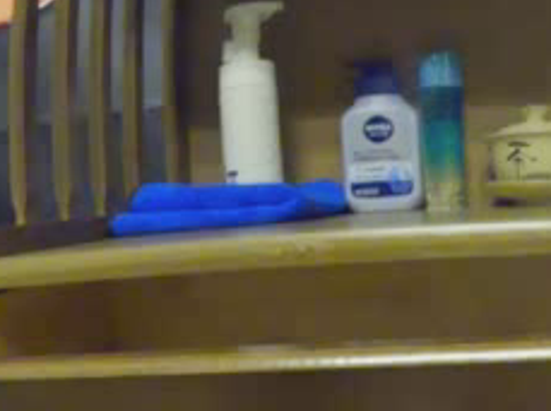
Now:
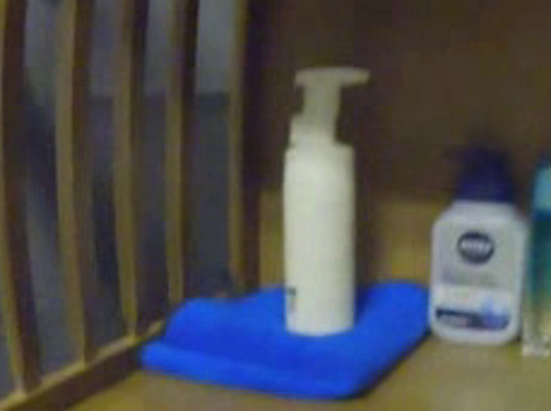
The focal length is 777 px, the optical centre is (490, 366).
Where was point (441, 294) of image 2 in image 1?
[354, 172]
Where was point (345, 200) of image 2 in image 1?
[271, 99]
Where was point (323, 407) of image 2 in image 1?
[281, 223]
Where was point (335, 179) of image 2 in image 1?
[262, 82]
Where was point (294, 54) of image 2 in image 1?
[214, 15]
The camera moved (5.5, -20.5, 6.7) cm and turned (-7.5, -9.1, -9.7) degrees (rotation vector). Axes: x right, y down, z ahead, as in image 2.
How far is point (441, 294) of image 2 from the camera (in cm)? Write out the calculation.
Match in image 1: (354, 172)
Lens distortion: too large to triangulate
Depth by eye ≈ 49.7 cm
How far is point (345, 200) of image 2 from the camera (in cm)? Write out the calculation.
Match in image 1: (271, 99)
Lens distortion: too large to triangulate
Depth by eye ≈ 45.1 cm
